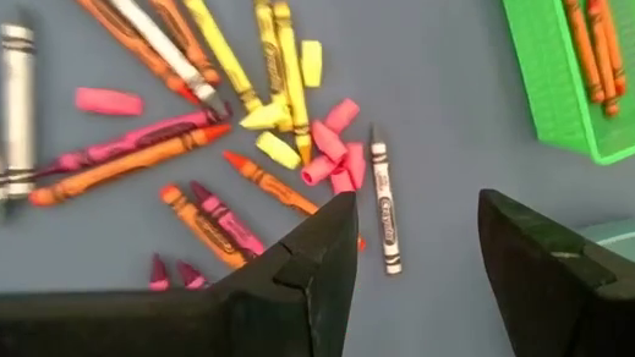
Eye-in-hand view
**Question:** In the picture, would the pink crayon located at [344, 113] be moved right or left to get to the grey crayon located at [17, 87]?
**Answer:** left

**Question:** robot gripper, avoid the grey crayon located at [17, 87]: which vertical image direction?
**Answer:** down

